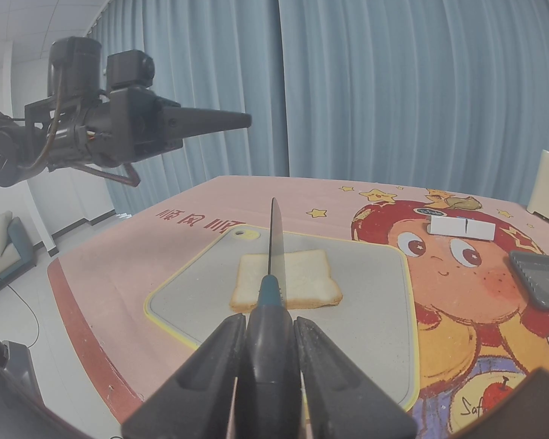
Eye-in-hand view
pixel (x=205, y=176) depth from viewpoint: 1455 mm
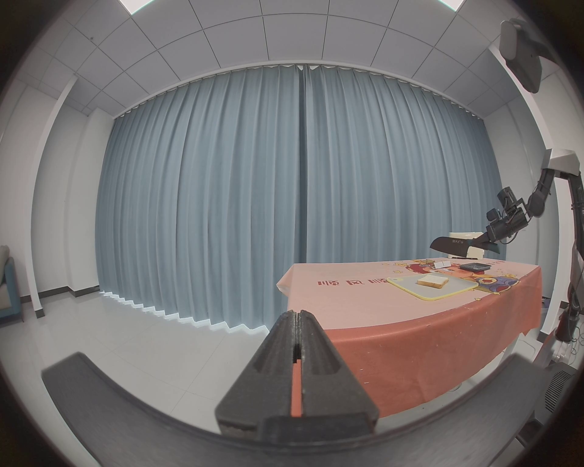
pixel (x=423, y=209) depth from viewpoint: 1260 mm
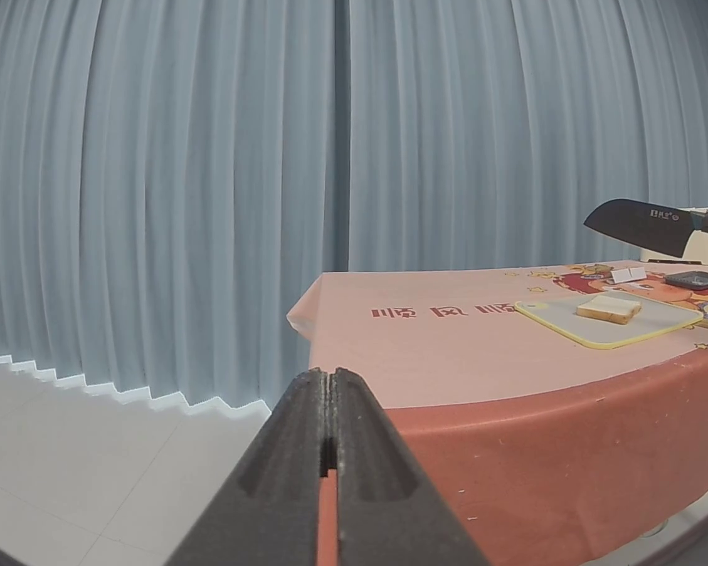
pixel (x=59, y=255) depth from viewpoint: 1215 mm
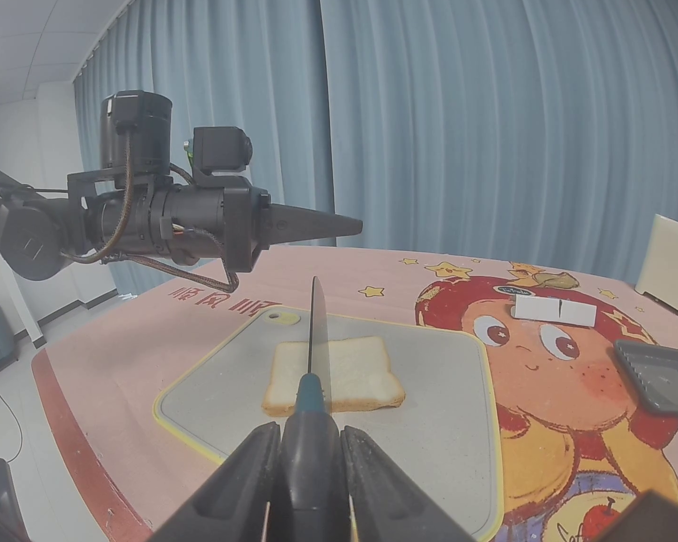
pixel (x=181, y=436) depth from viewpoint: 128 mm
